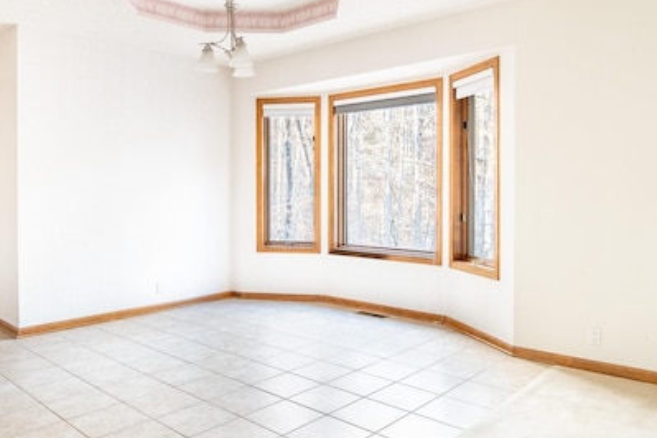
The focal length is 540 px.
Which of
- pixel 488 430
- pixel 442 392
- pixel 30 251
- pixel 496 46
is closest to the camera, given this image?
pixel 488 430

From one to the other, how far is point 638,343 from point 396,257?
233 centimetres

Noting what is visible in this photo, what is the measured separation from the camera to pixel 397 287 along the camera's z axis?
5273 mm

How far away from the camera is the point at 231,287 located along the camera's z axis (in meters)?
6.20

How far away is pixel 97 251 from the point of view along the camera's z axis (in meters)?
5.07

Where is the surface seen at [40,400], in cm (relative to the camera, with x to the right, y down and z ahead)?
(-170, 107, 330)

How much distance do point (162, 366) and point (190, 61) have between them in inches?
127

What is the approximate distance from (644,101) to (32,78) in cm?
468

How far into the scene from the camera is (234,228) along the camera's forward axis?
20.2 feet

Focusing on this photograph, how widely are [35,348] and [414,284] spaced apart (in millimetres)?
3230

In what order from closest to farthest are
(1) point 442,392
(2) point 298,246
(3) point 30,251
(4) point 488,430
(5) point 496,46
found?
(4) point 488,430, (1) point 442,392, (5) point 496,46, (3) point 30,251, (2) point 298,246

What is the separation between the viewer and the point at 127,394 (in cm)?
338

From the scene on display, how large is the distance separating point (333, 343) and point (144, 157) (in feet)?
8.67

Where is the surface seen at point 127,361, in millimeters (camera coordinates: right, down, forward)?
(-1449, 1024, 4004)

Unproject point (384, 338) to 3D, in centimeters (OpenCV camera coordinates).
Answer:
(46, 98, 449)

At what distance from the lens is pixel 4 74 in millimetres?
4739

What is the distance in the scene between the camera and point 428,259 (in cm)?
509

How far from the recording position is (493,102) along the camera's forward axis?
14.1 feet

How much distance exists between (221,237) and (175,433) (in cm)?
337

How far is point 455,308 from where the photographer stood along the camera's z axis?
477cm

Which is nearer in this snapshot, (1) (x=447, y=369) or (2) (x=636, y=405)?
(2) (x=636, y=405)

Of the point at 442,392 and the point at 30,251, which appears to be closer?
the point at 442,392

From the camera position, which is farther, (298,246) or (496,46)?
(298,246)
